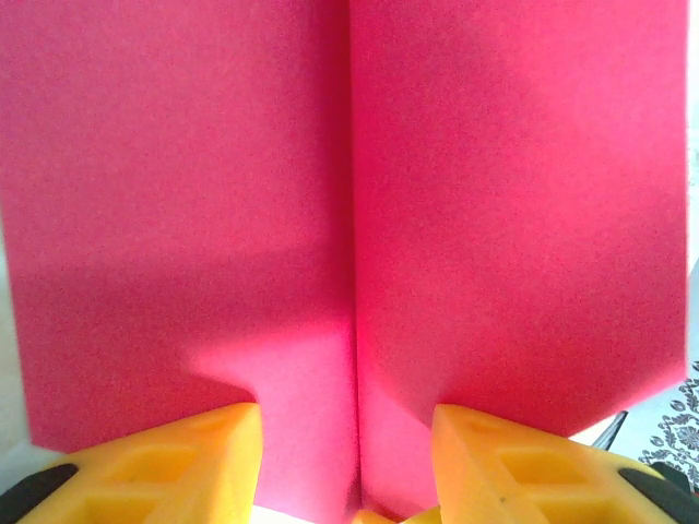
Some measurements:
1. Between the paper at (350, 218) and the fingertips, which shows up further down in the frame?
In the frame, the fingertips appear further down.
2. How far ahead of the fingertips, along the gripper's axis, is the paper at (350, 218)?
19 millimeters.
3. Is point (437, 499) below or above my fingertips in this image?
In the image, point (437, 499) is below the fingertips.
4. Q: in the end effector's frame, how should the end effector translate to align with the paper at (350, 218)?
Right: 1 millimeter, then up: 40 millimeters.
